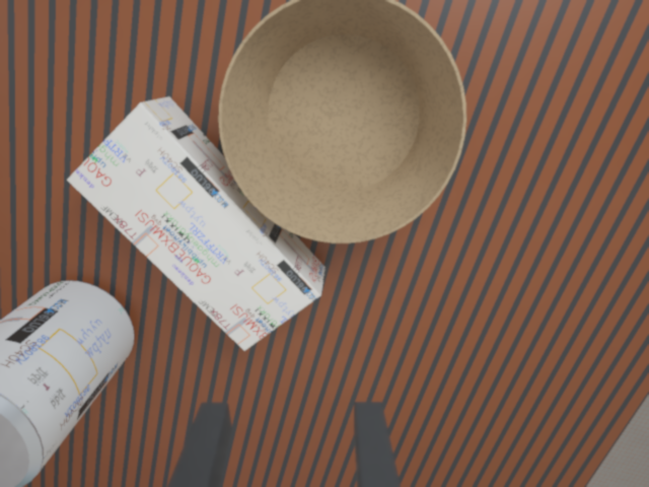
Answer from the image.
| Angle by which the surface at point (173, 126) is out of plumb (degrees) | 0 |
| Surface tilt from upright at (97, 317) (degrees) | 0 |
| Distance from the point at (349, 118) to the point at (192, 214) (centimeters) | 10 |
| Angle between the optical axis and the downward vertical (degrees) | 22 |
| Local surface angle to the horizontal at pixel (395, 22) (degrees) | 73 |
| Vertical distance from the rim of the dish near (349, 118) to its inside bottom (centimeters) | 4 |
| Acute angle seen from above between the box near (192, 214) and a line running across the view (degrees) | 50 |
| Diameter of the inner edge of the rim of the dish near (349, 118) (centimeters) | 11 |
